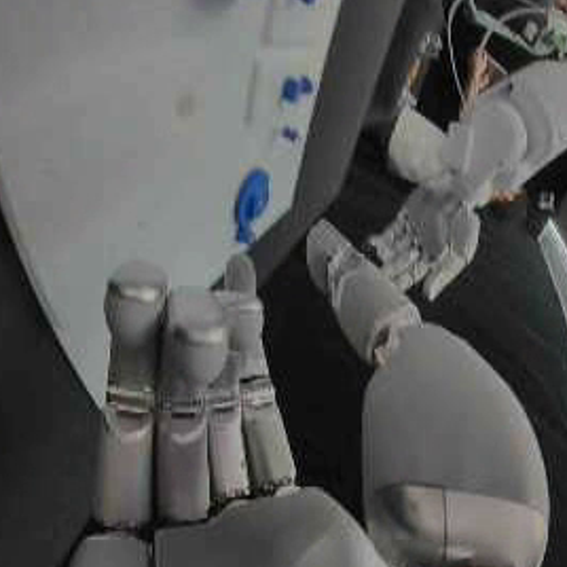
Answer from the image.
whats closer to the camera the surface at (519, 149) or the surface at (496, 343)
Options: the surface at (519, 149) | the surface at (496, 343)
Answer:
the surface at (519, 149)
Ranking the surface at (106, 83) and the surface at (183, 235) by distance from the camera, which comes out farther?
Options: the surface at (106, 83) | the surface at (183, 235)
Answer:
the surface at (183, 235)
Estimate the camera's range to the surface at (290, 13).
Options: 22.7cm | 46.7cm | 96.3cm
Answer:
22.7cm
